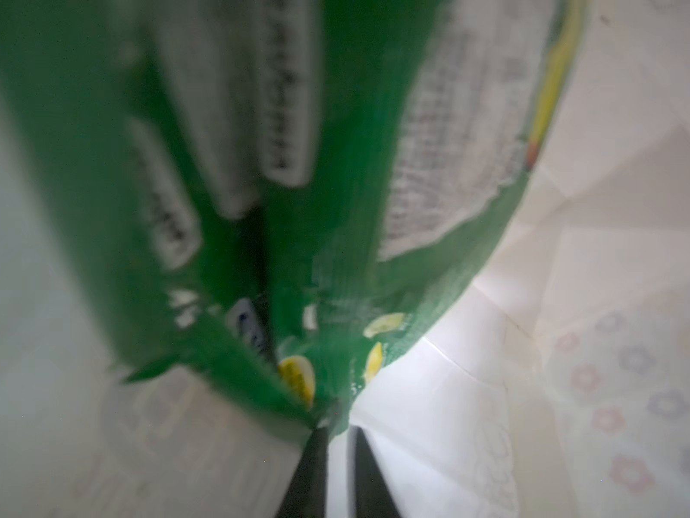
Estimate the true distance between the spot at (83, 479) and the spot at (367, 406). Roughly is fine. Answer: Roughly 10 centimetres
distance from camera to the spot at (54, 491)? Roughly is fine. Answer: Roughly 8 centimetres
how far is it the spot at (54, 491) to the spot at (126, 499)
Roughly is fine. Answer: Roughly 2 centimetres
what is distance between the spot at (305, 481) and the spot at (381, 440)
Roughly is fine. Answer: Roughly 7 centimetres
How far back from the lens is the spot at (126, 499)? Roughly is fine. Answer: Roughly 9 centimetres
